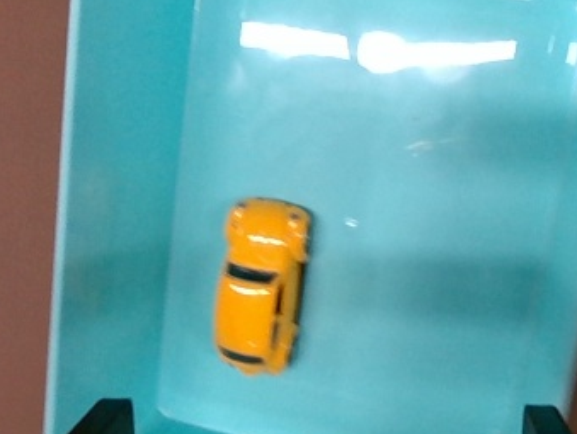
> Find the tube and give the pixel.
Not in this picture
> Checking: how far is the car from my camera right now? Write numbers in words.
Three hundred seventy millimetres
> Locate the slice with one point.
Not in frame
